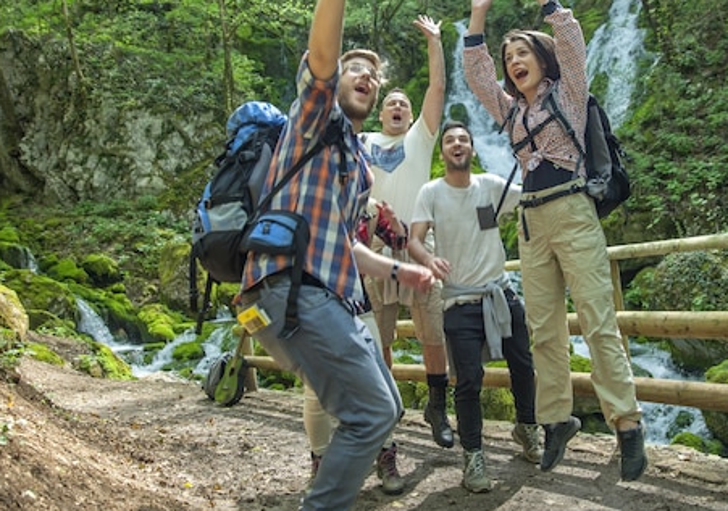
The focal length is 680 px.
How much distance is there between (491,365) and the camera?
6.72 m

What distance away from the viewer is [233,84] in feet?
58.8

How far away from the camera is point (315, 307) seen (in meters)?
2.41

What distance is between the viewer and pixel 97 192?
1855 cm

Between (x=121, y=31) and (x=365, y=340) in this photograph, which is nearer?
(x=365, y=340)

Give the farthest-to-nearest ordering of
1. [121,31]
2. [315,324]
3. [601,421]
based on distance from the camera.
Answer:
[121,31], [601,421], [315,324]

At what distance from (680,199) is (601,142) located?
30.9ft

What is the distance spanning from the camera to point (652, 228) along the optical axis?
11.8 meters

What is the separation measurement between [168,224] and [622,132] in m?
11.2

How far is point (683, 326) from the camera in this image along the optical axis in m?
4.06

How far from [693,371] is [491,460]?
5460 mm

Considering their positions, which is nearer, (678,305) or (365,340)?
(365,340)

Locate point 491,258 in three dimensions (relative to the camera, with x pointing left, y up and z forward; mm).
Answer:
(-768, -19, 4035)

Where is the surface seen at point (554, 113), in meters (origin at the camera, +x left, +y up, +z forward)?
(-0.99, 0.74, 3.44)

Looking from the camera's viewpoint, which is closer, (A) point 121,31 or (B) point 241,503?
(B) point 241,503

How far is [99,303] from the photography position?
13.5m

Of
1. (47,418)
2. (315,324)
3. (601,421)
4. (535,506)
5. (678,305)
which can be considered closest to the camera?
(315,324)

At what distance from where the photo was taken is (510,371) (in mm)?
4243

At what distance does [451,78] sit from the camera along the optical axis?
20.8 meters

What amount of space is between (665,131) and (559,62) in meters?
11.9

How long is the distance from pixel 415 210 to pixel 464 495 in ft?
5.40

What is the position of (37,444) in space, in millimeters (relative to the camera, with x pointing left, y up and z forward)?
(1594, -921, 3500)

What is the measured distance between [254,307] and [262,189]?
1.50 ft
